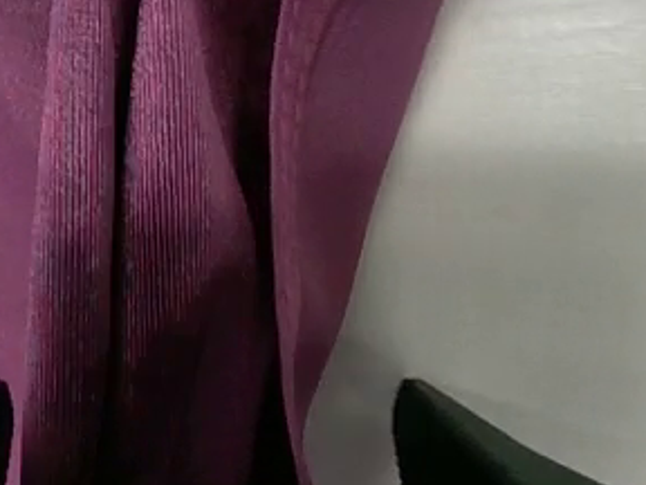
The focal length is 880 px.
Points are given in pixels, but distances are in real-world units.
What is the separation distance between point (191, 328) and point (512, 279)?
0.052 meters

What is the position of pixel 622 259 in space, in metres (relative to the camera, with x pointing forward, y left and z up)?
(0.135, -0.044, -0.003)

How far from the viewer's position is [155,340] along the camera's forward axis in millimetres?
119

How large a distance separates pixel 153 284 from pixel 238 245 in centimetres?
1.3

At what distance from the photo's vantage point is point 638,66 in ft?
0.418

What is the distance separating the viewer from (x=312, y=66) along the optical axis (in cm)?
12.4

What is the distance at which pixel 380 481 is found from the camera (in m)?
0.161

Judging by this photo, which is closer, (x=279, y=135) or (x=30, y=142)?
(x=279, y=135)

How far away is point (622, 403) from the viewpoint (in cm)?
14.1

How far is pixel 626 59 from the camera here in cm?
12.8

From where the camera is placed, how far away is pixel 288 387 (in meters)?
0.137

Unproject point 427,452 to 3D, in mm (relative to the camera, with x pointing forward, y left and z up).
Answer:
(139, -16, -33)

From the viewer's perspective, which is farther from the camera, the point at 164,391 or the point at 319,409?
the point at 319,409

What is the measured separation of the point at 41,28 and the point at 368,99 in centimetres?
6.2

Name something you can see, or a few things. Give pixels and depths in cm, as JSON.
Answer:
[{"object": "raised pleat", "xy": [164, 295], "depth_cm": 11.8}]

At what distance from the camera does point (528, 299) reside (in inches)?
5.57

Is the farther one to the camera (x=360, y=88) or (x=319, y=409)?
(x=319, y=409)

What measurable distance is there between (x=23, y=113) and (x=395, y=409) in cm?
8.7
